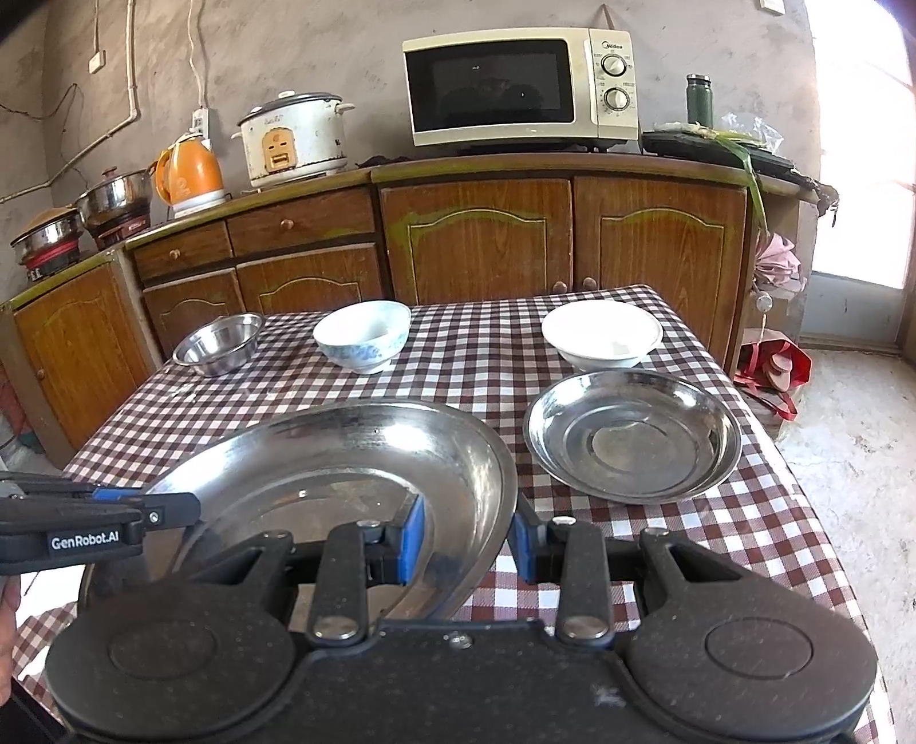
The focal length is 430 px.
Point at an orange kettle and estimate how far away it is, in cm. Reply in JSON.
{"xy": [186, 171], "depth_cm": 87.2}
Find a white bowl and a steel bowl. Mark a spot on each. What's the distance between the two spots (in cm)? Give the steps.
White bowl: at (348, 332), depth ≈ 58.6 cm
Steel bowl: at (221, 339), depth ≈ 65.5 cm
Offset in the image plane ≈ 25.6 cm
Depth offset = 65.5 - 58.6 = 6.9 cm
Straight-line distance = sqrt(offset in the image plane^2 + depth offset^2) = sqrt(25.6^2 + 6.9^2) = 26.5 cm
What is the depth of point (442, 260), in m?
0.827
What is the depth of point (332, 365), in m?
0.587
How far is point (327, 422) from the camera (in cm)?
20.6
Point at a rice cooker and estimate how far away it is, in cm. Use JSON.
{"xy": [293, 135], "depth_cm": 81.2}
